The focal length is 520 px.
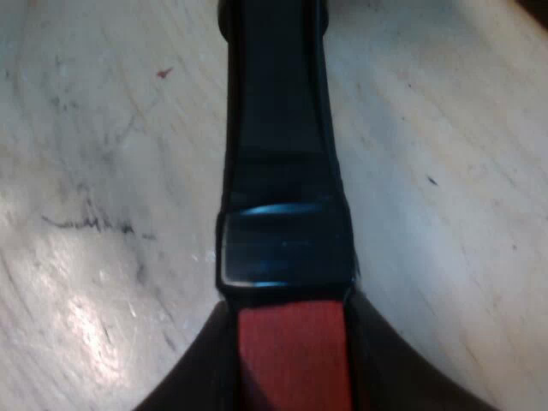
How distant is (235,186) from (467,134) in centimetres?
11.7

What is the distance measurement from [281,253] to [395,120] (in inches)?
4.37

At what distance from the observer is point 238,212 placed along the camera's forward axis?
0.096 metres

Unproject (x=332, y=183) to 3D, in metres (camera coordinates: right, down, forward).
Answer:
(0.010, -0.006, 0.098)

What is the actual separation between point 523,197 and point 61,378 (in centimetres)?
16.1

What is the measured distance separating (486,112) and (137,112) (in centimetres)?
12.6

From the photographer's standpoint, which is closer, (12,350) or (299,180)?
(299,180)

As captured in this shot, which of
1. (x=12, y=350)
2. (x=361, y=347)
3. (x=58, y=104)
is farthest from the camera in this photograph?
(x=58, y=104)

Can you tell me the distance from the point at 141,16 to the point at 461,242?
14.6 centimetres

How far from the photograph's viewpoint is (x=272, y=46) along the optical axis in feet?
0.354

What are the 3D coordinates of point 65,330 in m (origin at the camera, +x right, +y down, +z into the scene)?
(-0.069, 0.037, 0.168)

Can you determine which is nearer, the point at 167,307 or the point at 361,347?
the point at 361,347

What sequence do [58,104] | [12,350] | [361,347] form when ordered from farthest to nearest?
1. [58,104]
2. [12,350]
3. [361,347]

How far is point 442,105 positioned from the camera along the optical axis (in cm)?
18.9

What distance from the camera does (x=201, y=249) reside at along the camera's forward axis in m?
0.175

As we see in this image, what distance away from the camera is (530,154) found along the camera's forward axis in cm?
18.3

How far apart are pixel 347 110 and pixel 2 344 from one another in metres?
0.139

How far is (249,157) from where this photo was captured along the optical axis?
0.100m

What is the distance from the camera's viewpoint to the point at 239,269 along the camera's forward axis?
9.3 centimetres

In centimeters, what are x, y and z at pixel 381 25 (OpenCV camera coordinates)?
(3.8, -7.2, 20.0)

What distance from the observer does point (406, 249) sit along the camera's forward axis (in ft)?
0.569

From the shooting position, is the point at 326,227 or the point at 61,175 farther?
the point at 61,175

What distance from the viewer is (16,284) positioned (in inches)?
6.83
